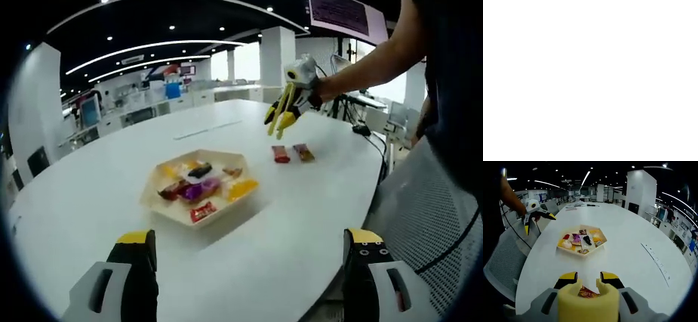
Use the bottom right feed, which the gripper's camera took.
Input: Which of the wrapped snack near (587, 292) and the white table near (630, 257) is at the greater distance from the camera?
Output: The white table.
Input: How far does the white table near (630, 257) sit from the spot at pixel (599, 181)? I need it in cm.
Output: Approx. 727.3 centimetres.
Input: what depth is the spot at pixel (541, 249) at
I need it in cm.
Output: Approx. 26.9 centimetres.
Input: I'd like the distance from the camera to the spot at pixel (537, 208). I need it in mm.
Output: Approx. 290 millimetres.
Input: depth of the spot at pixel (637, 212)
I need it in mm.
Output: Approx. 2095 millimetres.
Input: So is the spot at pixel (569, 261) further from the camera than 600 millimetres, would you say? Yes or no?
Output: No.
